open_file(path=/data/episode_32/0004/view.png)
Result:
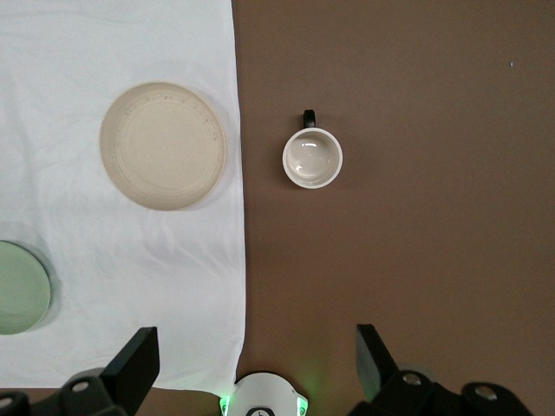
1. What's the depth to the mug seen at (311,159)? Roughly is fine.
Estimated at 0.61 metres.
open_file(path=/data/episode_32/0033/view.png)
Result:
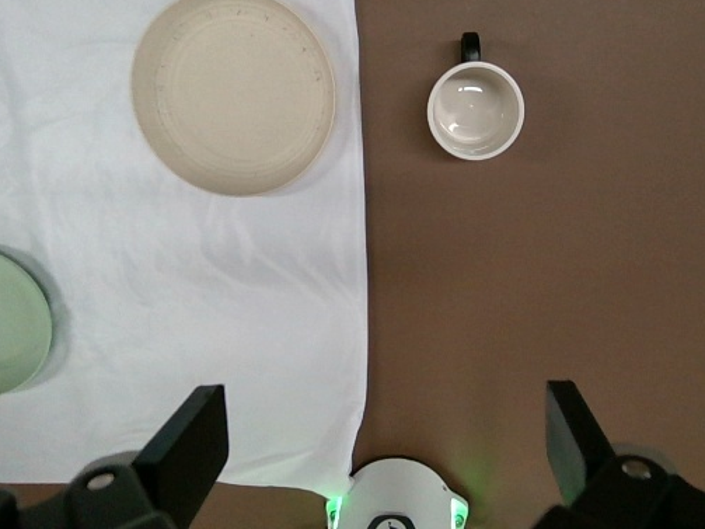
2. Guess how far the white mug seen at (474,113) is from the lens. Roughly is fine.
The depth is 0.60 metres.
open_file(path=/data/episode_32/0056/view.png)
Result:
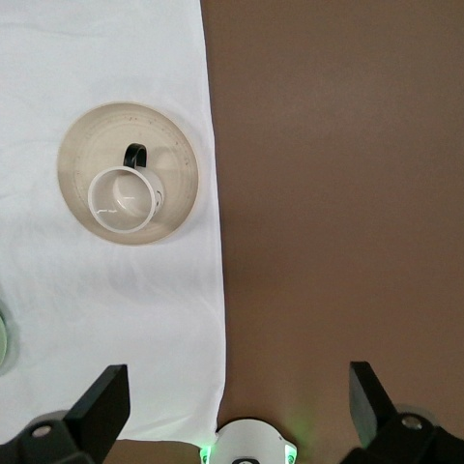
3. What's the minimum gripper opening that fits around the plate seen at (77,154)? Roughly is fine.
I'd say 0.22 metres.
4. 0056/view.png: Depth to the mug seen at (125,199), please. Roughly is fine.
The mug seen at (125,199) sits about 0.62 metres away.
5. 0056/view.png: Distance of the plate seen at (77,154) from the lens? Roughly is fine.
About 0.60 metres.
